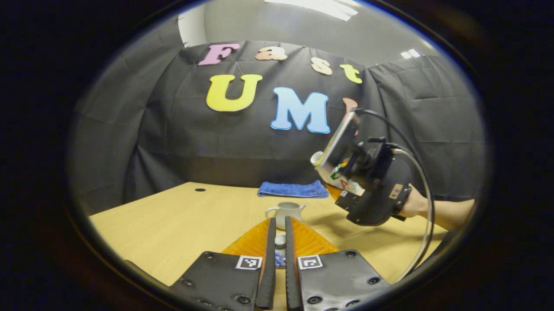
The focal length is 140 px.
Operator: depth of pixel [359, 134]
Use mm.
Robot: 836
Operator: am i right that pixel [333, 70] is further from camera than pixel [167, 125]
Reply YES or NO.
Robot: YES
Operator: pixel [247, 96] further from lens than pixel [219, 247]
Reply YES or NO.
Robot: YES
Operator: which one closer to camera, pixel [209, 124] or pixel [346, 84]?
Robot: pixel [209, 124]
